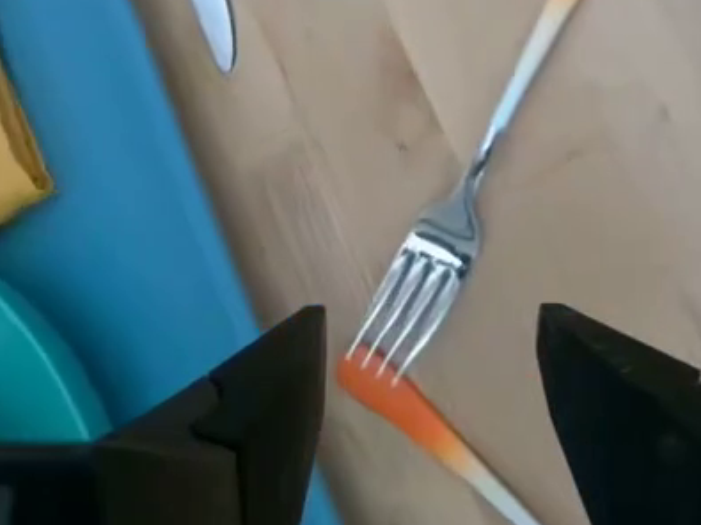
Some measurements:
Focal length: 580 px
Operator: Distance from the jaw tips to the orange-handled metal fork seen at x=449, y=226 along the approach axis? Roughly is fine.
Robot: The orange-handled metal fork seen at x=449, y=226 is 10 centimetres ahead.
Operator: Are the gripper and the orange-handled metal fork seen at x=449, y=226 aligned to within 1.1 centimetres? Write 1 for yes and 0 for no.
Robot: 0
